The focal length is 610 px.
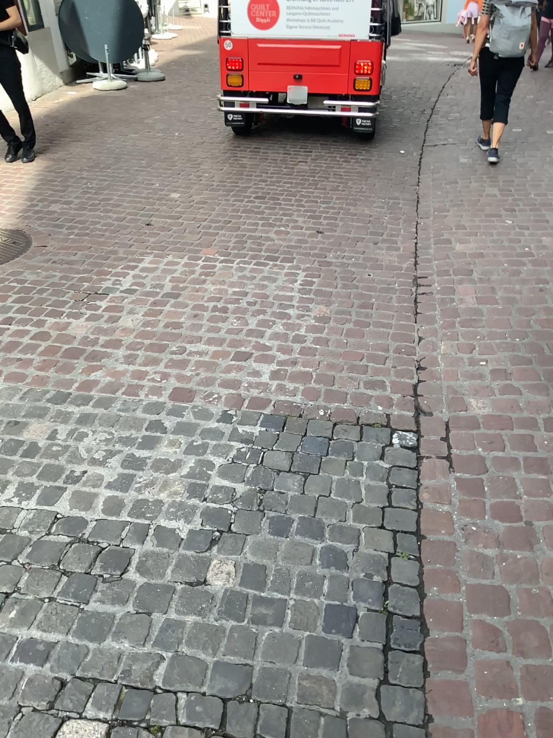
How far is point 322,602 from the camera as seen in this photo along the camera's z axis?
168cm

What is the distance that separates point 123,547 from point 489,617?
1049 millimetres

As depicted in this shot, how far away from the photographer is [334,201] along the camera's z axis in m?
4.70

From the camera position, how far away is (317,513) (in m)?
1.97

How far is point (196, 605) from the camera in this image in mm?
1666

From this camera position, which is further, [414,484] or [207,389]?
[207,389]

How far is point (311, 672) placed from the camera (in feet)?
4.94

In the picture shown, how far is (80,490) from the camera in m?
2.04

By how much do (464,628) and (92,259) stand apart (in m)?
3.01

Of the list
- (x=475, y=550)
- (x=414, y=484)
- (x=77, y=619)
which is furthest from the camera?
(x=414, y=484)

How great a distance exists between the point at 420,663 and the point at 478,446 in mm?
895

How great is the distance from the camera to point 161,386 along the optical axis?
258 centimetres

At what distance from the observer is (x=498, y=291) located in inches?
130

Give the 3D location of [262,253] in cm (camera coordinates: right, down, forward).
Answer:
(-8, -67, 383)

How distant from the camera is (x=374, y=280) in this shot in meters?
3.51

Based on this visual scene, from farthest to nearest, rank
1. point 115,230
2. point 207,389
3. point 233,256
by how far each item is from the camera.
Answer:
1. point 115,230
2. point 233,256
3. point 207,389

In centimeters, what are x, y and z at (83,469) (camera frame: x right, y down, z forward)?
(-67, 38, 213)

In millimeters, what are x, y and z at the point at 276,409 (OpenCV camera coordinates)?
(5, 192, 2439)

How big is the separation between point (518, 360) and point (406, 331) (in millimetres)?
537

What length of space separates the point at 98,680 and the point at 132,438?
94 cm

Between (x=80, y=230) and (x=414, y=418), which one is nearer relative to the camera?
(x=414, y=418)

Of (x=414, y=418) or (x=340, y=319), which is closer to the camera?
(x=414, y=418)

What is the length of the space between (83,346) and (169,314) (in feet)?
1.56
